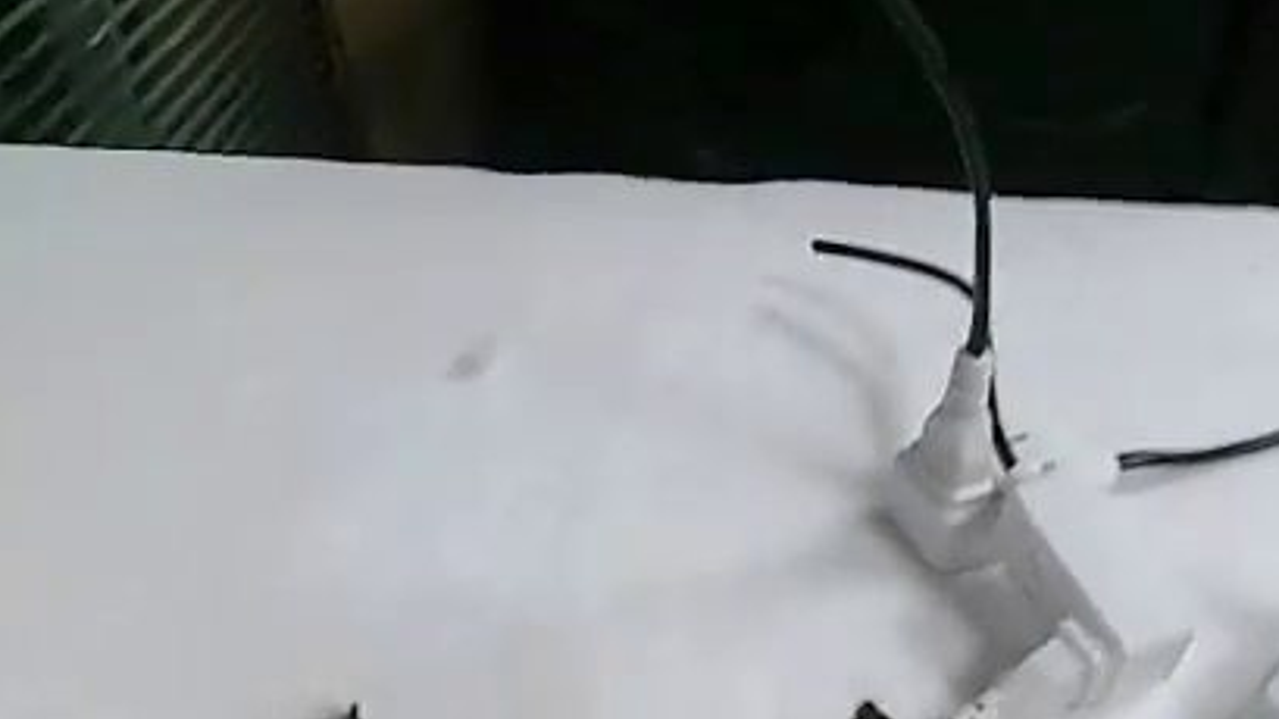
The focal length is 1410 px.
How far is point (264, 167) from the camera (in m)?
0.559
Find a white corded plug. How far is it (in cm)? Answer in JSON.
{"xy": [1083, 608], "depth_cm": 31.1}
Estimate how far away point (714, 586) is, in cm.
36.4
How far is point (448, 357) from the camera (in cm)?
45.0
